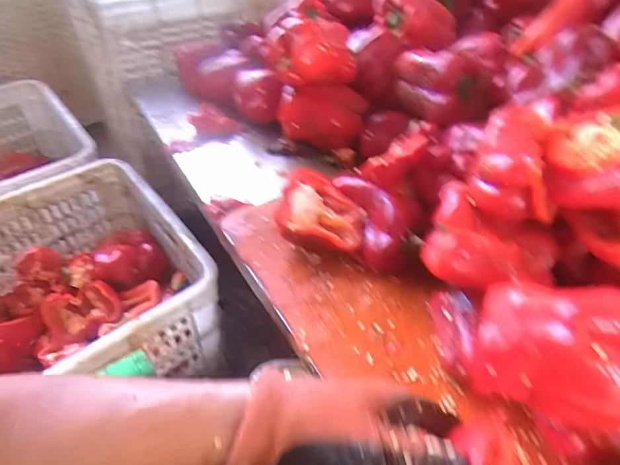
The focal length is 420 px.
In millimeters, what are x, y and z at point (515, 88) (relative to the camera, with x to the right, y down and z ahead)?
(235, -165, 477)

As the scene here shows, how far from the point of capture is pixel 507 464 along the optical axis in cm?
26.1

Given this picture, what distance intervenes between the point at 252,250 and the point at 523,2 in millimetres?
657

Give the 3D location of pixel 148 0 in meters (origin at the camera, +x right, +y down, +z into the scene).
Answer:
(-0.355, -0.509, 0.913)

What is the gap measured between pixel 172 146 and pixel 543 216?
0.509 meters

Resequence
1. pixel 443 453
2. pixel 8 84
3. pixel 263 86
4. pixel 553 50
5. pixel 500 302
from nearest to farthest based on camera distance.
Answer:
pixel 443 453 → pixel 500 302 → pixel 553 50 → pixel 263 86 → pixel 8 84

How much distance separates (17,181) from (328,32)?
624 mm

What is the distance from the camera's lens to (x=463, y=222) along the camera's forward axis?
0.336m

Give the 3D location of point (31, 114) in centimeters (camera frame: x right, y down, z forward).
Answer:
(-75.1, -31.8, 112.2)

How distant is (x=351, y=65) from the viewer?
55.9 centimetres

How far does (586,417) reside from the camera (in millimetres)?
253

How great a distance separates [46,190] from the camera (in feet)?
2.392

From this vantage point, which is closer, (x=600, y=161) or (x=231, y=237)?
(x=600, y=161)

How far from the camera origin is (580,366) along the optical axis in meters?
0.239

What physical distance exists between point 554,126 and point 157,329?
499 mm

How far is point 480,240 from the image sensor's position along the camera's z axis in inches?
12.51

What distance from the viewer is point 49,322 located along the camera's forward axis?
65.6 centimetres

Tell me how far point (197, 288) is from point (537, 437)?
0.416 metres

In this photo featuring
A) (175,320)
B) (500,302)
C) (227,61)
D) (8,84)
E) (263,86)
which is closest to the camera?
(500,302)

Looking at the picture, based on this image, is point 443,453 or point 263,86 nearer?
point 443,453

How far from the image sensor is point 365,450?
0.227 meters

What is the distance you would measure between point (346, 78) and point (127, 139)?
1.999ft

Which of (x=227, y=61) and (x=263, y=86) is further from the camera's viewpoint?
(x=227, y=61)
